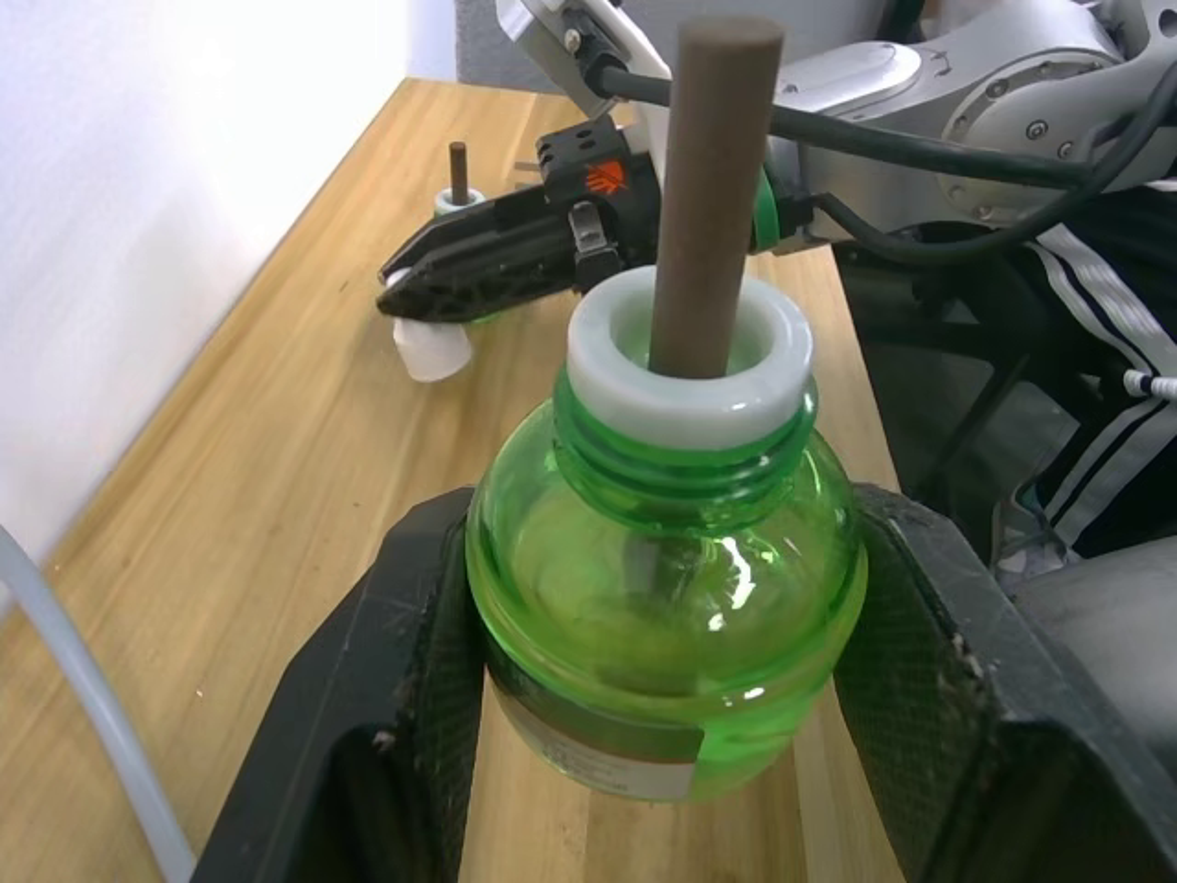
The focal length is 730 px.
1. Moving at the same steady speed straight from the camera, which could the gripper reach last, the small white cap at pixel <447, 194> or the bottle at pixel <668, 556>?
the small white cap
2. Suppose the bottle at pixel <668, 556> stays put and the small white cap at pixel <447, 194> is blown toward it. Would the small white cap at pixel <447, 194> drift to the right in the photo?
yes
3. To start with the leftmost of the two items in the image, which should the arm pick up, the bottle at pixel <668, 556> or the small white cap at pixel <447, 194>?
the small white cap
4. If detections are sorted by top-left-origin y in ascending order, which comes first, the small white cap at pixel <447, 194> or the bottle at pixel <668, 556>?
the small white cap
